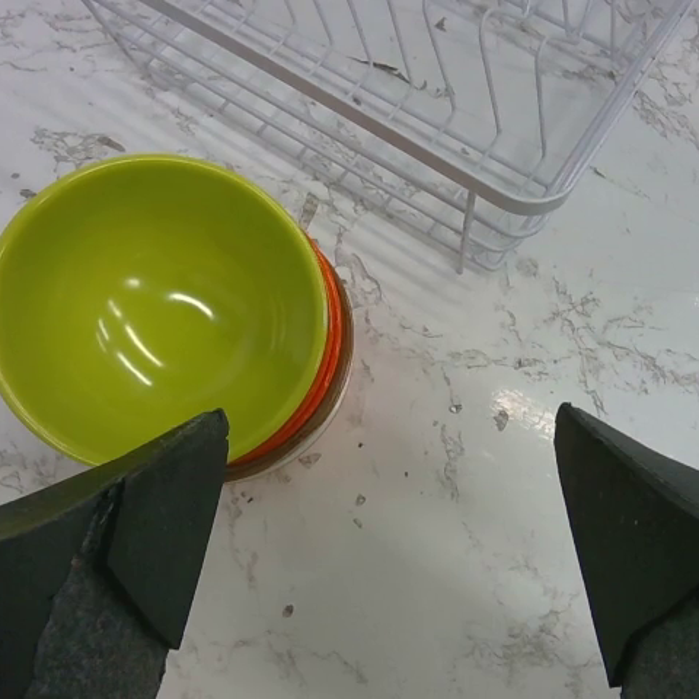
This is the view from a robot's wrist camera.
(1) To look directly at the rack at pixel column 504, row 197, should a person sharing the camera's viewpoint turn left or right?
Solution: right
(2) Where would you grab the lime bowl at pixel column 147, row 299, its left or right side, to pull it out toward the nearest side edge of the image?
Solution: left
